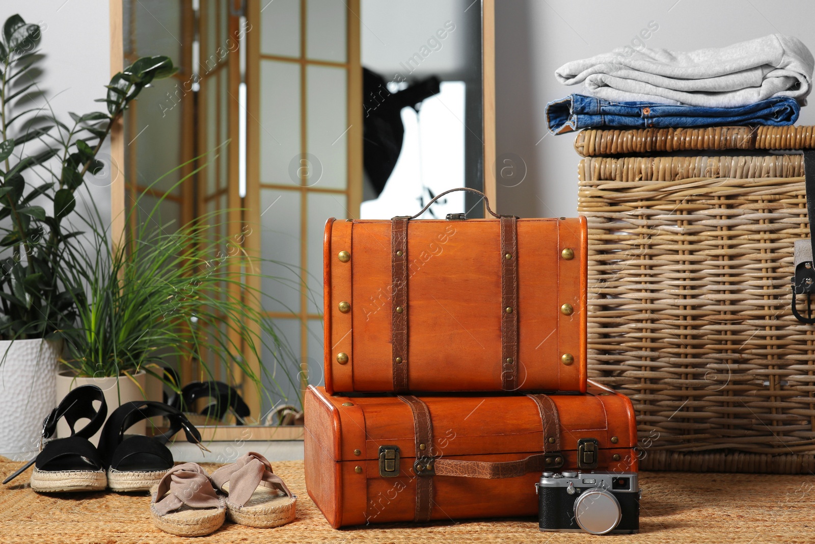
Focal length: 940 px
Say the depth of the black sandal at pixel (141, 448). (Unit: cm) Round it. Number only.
135

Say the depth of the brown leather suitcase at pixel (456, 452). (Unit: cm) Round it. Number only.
118

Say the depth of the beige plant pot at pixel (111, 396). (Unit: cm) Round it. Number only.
149

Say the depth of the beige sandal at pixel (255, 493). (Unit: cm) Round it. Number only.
127

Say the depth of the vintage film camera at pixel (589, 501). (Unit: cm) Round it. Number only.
114

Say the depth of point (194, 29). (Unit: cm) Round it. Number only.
163

